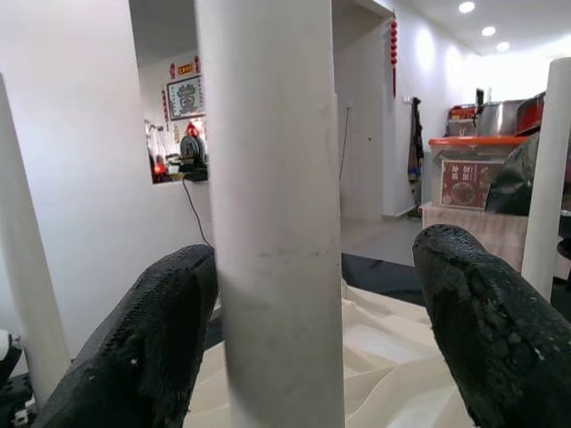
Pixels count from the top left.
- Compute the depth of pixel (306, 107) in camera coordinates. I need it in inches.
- It's roughly 3.3 in from the lens.
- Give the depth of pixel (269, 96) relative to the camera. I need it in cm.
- Somewhere near 8.1 cm.
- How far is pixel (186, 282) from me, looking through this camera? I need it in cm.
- 7.9 cm, roughly.
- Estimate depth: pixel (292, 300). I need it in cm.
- Depth: 8.6 cm.
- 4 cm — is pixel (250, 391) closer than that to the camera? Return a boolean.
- False
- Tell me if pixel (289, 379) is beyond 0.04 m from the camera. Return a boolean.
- True
